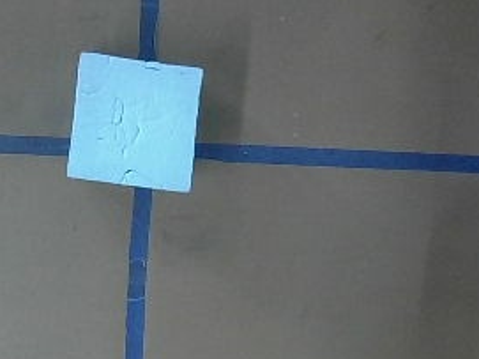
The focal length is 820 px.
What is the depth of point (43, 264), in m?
0.458
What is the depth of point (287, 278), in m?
0.465
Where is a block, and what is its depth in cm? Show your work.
Location: (135, 106)
Opposite edges: (74, 115), (196, 129)
Span in pixels = √((196 − 74)² + (129 − 115)²) = 123 px
True span ≈ 5.8 cm
Distance = focal length × true span / span in pixels = 820 × 5.8 / 123 = 38.7 cm
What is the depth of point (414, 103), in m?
0.451
